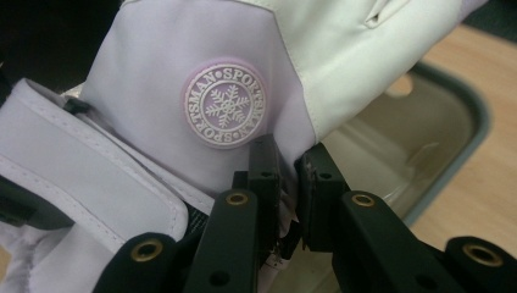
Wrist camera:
Please state where the round snowflake emblem is relative to the camera as three numbers (x, y, z) in millimetres, using axes x right, y up, z backward.
Answer:
(-12, 17, -95)
What would the coordinates of the glove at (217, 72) be in the camera's reference frame (x right, y up, z backward), in millimetres?
Answer:
(-14, 26, -93)
